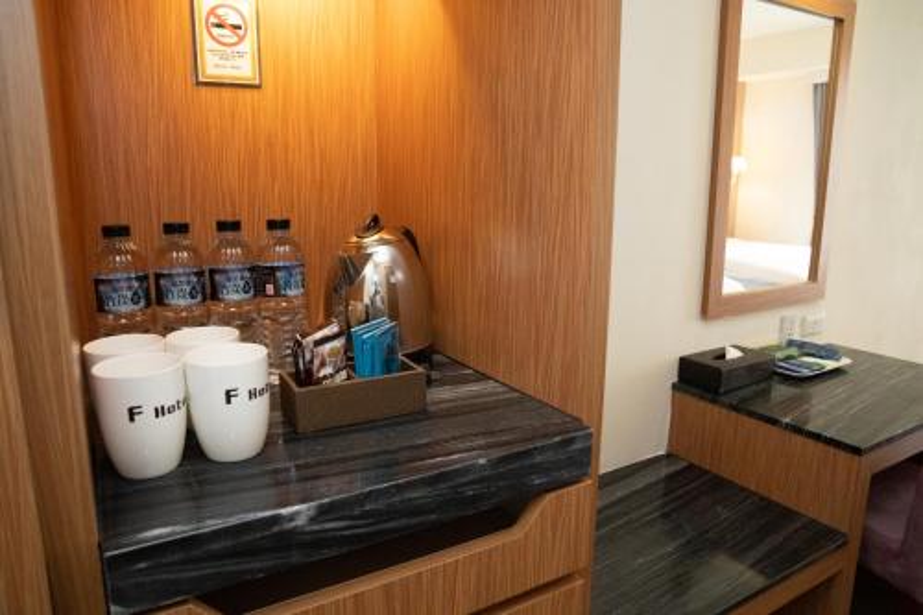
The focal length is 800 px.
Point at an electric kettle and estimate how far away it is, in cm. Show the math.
Pixel: (383, 283)
Opposite edges: (357, 229), (418, 349)
Size in pixels = √((418 − 357)² + (349 − 229)²) = 135 px
Real size ≈ 17.7 cm
Distance = focal length × real size / size in pixels = 800 × 17.7 / 135 = 104.9 cm
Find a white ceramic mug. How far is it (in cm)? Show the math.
Pixel: (141, 412)
Opposite edges: (133, 355), (150, 477)
Size in pixels = √((150 − 133)² + (477 − 355)²) = 123 px
Real size ≈ 11.8 cm
Distance = focal length × real size / size in pixels = 800 × 11.8 / 123 = 76.7 cm
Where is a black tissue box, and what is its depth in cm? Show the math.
Pixel: (724, 370)
Opposite edges: (680, 373), (774, 364)
Size in pixels = √((774 − 680)² + (373 − 364)²) = 94 px
Real size ≈ 18.3 cm
Distance = focal length × real size / size in pixels = 800 × 18.3 / 94 = 155.7 cm
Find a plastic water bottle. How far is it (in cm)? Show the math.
Pixel: (281, 292)
Opposite edges: (279, 220), (281, 370)
Size in pixels = √((281 − 279)² + (370 − 220)²) = 150 px
Real size ≈ 20.5 cm
Distance = focal length × real size / size in pixels = 800 × 20.5 / 150 = 109.3 cm
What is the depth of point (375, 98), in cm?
120.1
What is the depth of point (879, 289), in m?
2.05
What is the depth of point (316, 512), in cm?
75.7
